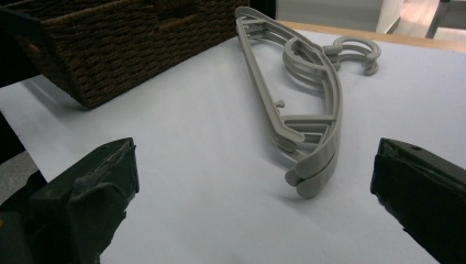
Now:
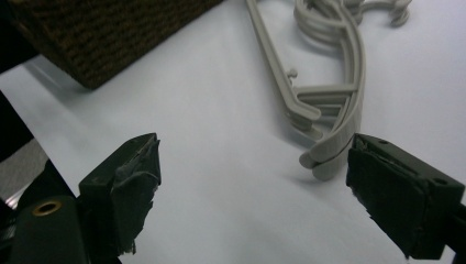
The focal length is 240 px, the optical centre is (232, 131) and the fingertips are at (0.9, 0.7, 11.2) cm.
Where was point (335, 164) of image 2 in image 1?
[317, 182]
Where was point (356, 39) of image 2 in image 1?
[335, 80]
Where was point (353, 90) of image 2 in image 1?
[332, 120]
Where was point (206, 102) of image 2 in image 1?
[199, 126]
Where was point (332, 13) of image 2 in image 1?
[315, 59]
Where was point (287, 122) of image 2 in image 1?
[274, 147]
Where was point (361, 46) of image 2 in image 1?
[338, 86]
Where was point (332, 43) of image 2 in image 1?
[315, 83]
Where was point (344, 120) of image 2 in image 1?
[325, 141]
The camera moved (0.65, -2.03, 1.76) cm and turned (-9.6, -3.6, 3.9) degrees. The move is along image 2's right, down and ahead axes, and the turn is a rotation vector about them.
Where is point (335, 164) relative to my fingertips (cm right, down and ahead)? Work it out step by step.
Same point in image 1: (317, 182)
Lens distortion: small
Corrected for the turn = (317, 182) rotated by (9.6, 3.6, -3.9) degrees = (335, 135)
Shift in y = 135 − 164 = -29 px
Pixels from centre = 135 − 131 = 4 px
Depth = (focal length × move down − pixels from centre × move ahead) / shift = (240 × (-2.03) − 4 × 1.76) / (-29) = (-487.2 − 7.04) / (-29) = -494.24 / (-29) = 17.0 cm
Right of the camera = (x − centre x) × depth / focal length = (335 − 232) × 17.0 / 240 = 7.3 cm
Down from the camera = (y − centre y) × depth / focal length = (164 − 131) × 17.0 / 240 = 2.3 cm
From the fingertips = (right, down, depth) − fingertips = (7.3, 2.3, 17.0) − (0.9, 0.7, 11.2) = (6.4, 1.6, 5.8) cm
Between the fingers? no
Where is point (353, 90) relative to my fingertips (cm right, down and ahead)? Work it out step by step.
Same point in image 1: (332, 120)
Lens distortion: small
Corrected for the turn = (332, 120) rotated by (9.6, 3.6, -3.9) degrees = (351, 70)
Shift in y = 70 − 90 = -20 px
Pixels from centre = 70 − 131 = -61 px
Depth = (focal length × move down − pixels from centre × move ahead) / shift = (240 × (-2.03) − (-61) × 1.76) / (-20) = (-487.2 − (-107.36)) / (-20) = -379.84 / (-20) = 19.0 cm
Right of the camera = (x − centre x) × depth / focal length = (353 − 232) × 19.0 / 240 = 9.6 cm
Down from the camera = (y − centre y) × depth / focal length = (90 − 131) × 19.0 / 240 = -3.2 cm
From the fingertips = (right, down, depth) − fingertips = (9.6, -3.2, 19.0) − (0.9, 0.7, 11.2) = (8.7, -3.9, 7.8) cm
Between the fingers? no
